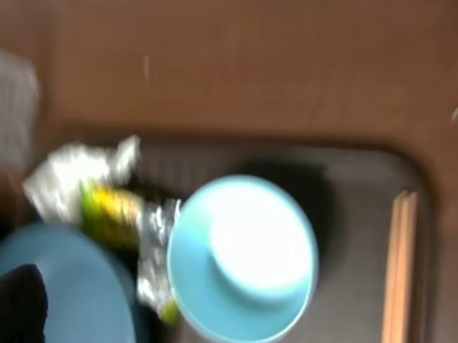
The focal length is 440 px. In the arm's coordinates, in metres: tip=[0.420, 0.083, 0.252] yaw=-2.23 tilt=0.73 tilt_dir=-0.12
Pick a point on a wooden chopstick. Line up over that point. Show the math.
Wooden chopstick: pixel (402, 232)
Spot straight below the gripper: (388, 244)
Gap right in the image ≈ 0.010 m
Gap up in the image ≈ 0.009 m
Image right, in the arm's axes = (cos(yaw), sin(yaw)) = (cos(-2.23), sin(-2.23)) = (-0.612, -0.790)
Image up, in the arm's axes = (-sin(yaw), cos(yaw)) = (0.790, -0.612)
Move = gap right × image right + gap up × image up = 0.010 × (-0.612, -0.790) + 0.009 × (0.790, -0.612) = (0.001, -0.013) m
Goal = tip + move = (0.420, 0.083) + (0.001, -0.013) = (0.421, 0.070) m
Length of the move = √(0.001² + (-0.013)²) = 0.013 m
Lined up already (within 0.02 m)? 0.013 < 0.02, so yes
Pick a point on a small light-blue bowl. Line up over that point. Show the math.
Small light-blue bowl: pixel (239, 319)
Spot straight below the gripper: (388, 244)
Gap right in the image ≈ -0.112 m
Gap up in the image ≈ -0.059 m
Image right, in the arm's axes = (cos(yaw), sin(yaw)) = (cos(-2.23), sin(-2.23)) = (-0.612, -0.790)
Image up, in the arm's axes = (-sin(yaw), cos(yaw)) = (0.790, -0.612)
Move = gap right × image right + gap up × image up = -0.112 × (-0.612, -0.790) + (-0.059) × (0.790, -0.612) = (0.022, 0.125) m
Goal = tip + move = (0.420, 0.083) + (0.022, 0.125) = (0.442, 0.208) m
Length of the move = √(0.022² + 0.125²) = 0.127 m
Lined up already (within 0.02 m)? 0.127 ≥ 0.02, so no
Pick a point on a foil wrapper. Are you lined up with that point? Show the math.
Foil wrapper: pixel (79, 164)
Spot straight below the gripper: (388, 244)
Gap right in the image ≈ -0.289 m
Gap up in the image ≈ 0.072 m
Image right, in the arm's axes = (cos(yaw), sin(yaw)) = (cos(-2.23), sin(-2.23)) = (-0.612, -0.790)
Image up, in the arm's axes = (-sin(yaw), cos(yaw)) = (0.790, -0.612)
Move = gap right × image right + gap up × image up = -0.289 × (-0.612, -0.790) + 0.072 × (0.790, -0.612) = (0.234, 0.184) m
Goal = tip + move = (0.420, 0.083) + (0.234, 0.184) = (0.654, 0.267) m
Length of the move = √(0.234² + 0.184²) = 0.298 m
Lined up (within 0.02 m)? 0.298 ≥ 0.02, so no
